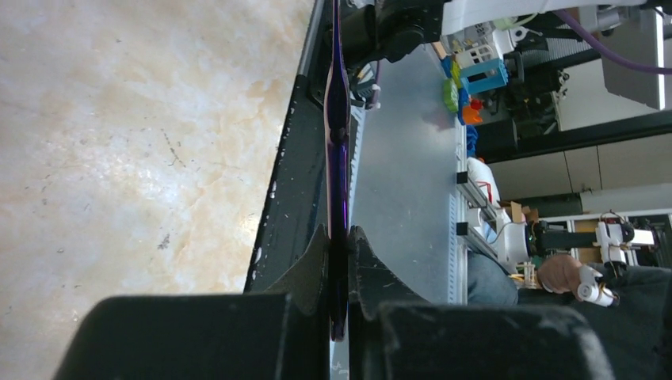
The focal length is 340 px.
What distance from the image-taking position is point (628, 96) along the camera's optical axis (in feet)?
2.91

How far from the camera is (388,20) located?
0.36 meters

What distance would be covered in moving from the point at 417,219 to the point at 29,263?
0.51 metres

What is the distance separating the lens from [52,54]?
7.96 inches

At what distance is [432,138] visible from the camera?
0.71 m

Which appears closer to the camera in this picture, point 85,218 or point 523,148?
point 85,218

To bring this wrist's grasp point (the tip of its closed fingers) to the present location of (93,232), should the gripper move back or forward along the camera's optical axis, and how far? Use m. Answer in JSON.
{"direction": "forward", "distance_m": 0.057}

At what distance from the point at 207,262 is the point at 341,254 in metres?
0.19

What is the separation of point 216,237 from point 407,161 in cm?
39.2

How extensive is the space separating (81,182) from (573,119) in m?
4.63

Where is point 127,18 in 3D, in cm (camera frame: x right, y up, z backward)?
(-15.2, 12.2, -24.0)

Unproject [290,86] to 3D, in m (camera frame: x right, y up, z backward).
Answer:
(-0.056, 0.114, -0.376)

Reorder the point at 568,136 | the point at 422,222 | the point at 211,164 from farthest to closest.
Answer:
the point at 568,136 → the point at 422,222 → the point at 211,164

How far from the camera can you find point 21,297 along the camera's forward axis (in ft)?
0.58

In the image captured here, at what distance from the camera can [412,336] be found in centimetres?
3.1

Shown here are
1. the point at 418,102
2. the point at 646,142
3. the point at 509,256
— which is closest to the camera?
the point at 418,102

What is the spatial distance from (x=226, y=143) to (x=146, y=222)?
9.5 centimetres

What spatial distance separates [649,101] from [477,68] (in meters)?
0.43

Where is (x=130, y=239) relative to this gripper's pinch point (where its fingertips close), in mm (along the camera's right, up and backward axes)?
(-139, -13, -74)

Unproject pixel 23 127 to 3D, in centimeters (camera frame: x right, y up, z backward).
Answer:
(-17.6, 3.5, -18.7)

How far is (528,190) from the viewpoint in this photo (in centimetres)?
397.3

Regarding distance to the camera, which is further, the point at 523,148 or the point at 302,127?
the point at 523,148

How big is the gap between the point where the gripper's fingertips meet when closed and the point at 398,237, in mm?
392

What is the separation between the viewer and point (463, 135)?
90.1 centimetres

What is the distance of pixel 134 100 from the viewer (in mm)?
238

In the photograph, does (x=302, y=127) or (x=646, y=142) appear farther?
(x=646, y=142)

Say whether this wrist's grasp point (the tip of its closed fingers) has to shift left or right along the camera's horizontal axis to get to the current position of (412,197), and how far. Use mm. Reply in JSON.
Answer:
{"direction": "right", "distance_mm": 122}
